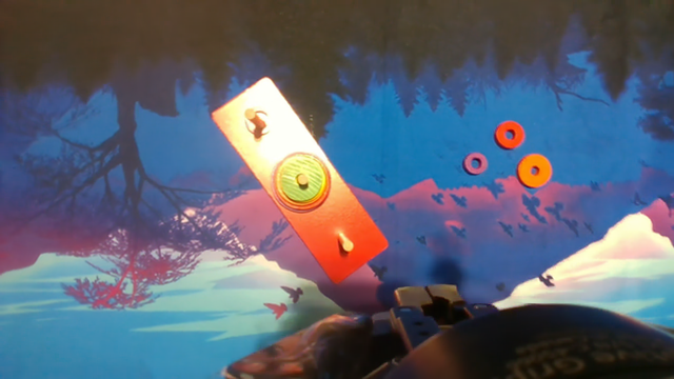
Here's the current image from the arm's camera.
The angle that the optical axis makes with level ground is 86 deg.
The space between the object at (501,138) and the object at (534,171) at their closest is 0.011 meters.
